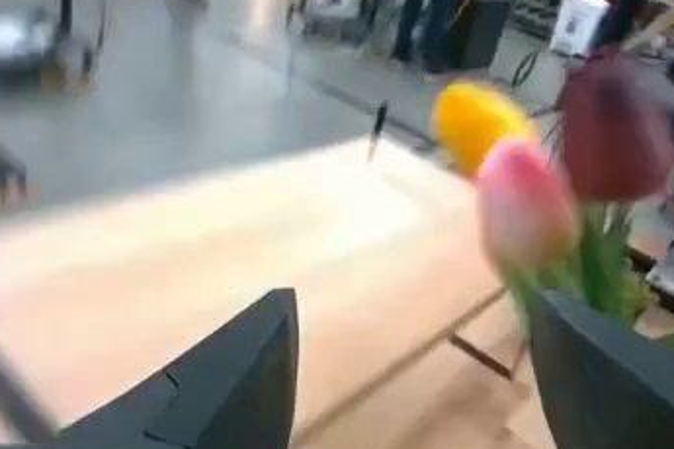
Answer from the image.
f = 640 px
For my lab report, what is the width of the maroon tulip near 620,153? 3.2 cm
